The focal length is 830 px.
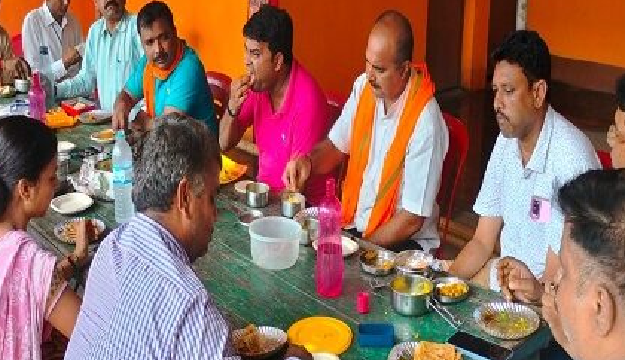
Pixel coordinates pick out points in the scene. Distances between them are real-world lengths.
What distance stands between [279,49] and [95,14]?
473cm

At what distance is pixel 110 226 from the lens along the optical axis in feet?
10.4

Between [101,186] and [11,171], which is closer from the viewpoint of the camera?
[11,171]

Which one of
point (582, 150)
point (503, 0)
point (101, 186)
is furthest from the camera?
point (503, 0)

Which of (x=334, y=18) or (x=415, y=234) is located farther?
(x=334, y=18)

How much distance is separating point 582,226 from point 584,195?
2.4 inches

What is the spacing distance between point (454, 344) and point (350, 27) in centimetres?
508

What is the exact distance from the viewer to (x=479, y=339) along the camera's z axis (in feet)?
7.56

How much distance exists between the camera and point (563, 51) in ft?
29.7

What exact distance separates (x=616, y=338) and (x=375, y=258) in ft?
4.60

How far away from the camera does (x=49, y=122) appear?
4481 mm

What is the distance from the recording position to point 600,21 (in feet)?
28.4

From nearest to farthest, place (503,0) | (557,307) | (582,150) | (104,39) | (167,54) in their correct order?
(557,307) → (582,150) → (167,54) → (104,39) → (503,0)

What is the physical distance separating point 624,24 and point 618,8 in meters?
0.18

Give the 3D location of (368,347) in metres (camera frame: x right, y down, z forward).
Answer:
(0.15, 0.46, 2.30)

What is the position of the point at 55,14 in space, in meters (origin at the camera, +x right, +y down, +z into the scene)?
(-1.76, -1.14, 5.68)

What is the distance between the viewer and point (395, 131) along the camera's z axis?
3.42 metres

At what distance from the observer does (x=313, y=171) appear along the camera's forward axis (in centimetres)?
378

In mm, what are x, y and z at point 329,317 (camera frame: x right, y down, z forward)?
(50, 404, 2436)

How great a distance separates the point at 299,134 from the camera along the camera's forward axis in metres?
3.85

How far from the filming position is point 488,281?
3.13 meters

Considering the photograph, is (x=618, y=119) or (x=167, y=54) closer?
(x=618, y=119)

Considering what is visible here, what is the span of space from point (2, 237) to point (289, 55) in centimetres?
182
